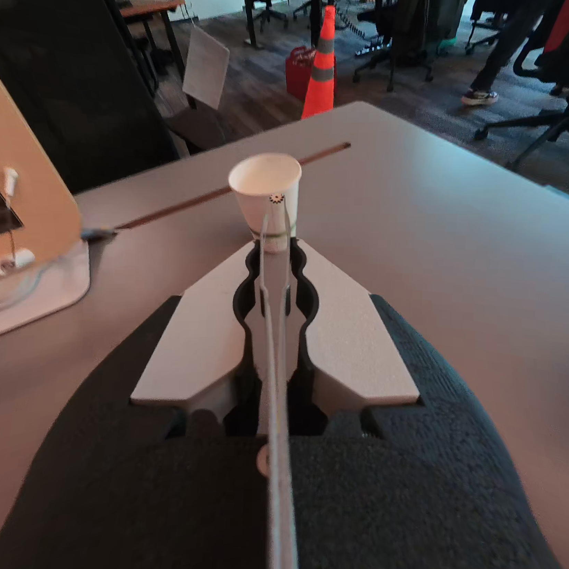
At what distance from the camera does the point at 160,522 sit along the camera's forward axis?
4.5 cm

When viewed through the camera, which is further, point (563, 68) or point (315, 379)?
point (563, 68)

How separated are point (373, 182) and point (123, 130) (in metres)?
0.727

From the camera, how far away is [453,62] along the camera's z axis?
252.0cm

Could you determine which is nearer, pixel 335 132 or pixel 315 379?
pixel 315 379

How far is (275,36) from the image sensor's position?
12.271 feet

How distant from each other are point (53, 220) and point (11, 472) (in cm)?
24.7

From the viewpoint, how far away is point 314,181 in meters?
0.498

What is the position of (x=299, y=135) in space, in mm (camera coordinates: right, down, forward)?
(34, -337, 601)

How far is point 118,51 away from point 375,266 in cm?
85.5

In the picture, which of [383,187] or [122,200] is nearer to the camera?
[383,187]

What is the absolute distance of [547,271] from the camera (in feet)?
1.128

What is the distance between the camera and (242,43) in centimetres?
373.7

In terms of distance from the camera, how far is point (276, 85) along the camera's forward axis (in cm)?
264.0

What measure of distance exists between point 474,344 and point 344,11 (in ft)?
19.544

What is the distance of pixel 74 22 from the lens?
0.611 m

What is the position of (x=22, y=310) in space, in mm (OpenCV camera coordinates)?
(-360, 34, 378)

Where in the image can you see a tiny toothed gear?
(276, 199)
